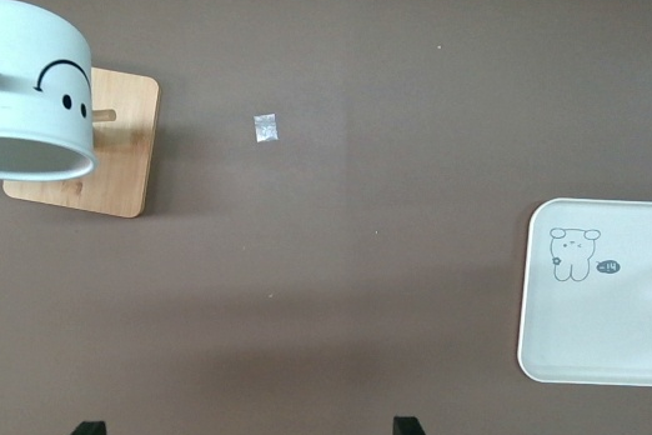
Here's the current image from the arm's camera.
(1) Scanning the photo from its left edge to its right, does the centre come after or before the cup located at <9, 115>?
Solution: After
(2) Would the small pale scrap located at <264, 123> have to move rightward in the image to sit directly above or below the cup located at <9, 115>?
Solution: No
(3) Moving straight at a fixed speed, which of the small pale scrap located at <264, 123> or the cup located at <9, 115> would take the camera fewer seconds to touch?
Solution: The cup
